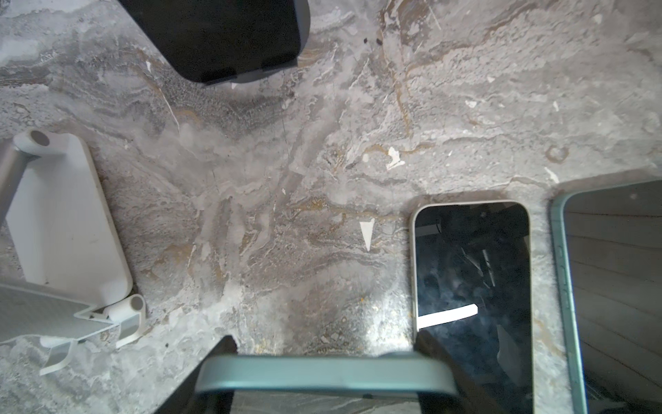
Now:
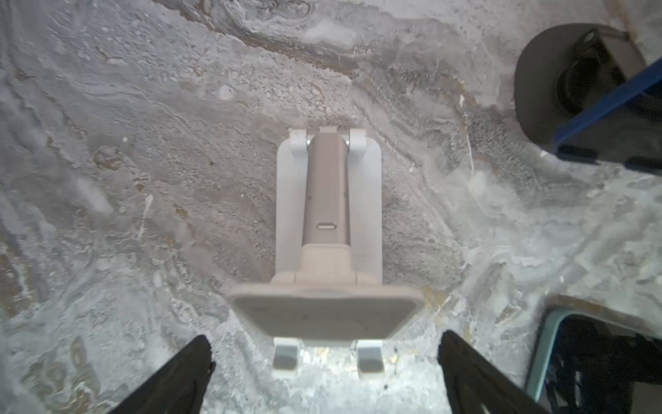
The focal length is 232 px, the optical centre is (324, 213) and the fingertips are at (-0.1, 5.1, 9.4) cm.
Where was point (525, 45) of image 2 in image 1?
out of view
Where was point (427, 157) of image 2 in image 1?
[135, 129]
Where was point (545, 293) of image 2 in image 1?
[274, 209]
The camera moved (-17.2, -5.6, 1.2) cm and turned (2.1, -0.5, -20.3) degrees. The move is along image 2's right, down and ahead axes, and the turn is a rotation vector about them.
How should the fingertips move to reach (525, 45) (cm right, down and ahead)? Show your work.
Same point in image 1: out of view, so can't triangulate
Estimated depth ≈ 15.4 cm
Right of the camera ≈ 13.4 cm
Down from the camera ≈ -10.5 cm
Offset = (right, down, depth) - fingertips = (13.4, -10.5, 15.4) - (-0.1, 5.1, 9.4) = (13.5, -15.6, 6.0) cm
Between the fingers? no
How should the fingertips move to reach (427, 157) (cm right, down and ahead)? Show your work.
Same point in image 1: (135, 129)
Lens distortion: small
Without the rotation = (135, 129) rotated by (-2.1, 0.5, 20.3) degrees = (180, 81)
Parallax in x = 180 - 427 = -247 px
Pixels from centre = 180 - 324 = -144 px
Depth = (focal length × move right - pixels from centre × move ahead) / parallax = (232 × (-17.2) - (-144) × 1.2) / (-247) = (-3990.4 - (-172.8)) / (-247) = -3817.6 / (-247) = 15.5 cm
Right of the camera ≈ 6.9 cm
Down from the camera ≈ -3.5 cm
Offset = (right, down, depth) - fingertips = (6.9, -3.5, 15.5) - (-0.1, 5.1, 9.4) = (7.0, -8.6, 6.1) cm
Between the fingers? no
